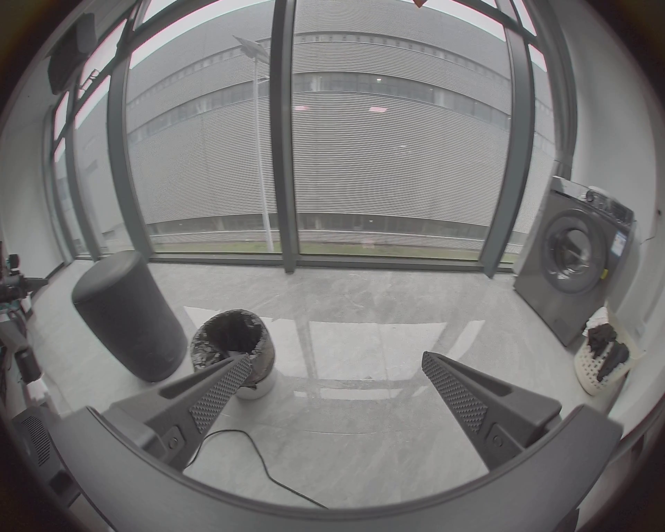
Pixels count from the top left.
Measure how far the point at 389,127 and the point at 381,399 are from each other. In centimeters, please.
around 116.9 cm
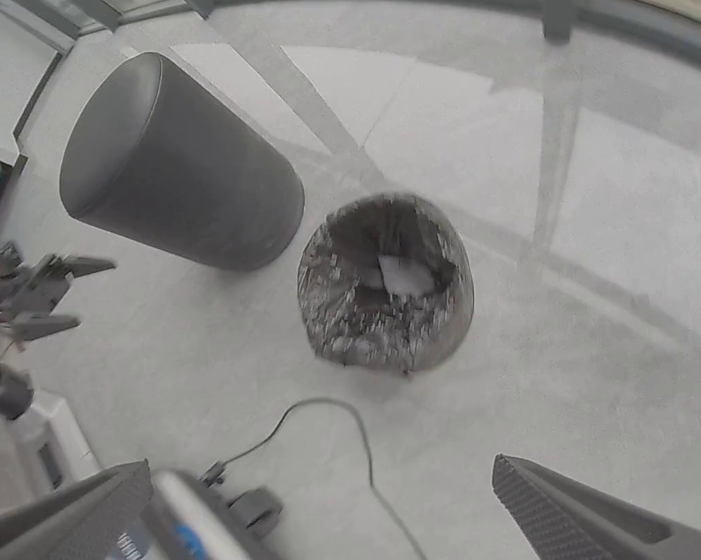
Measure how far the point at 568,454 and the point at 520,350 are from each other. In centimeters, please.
around 19.0 cm
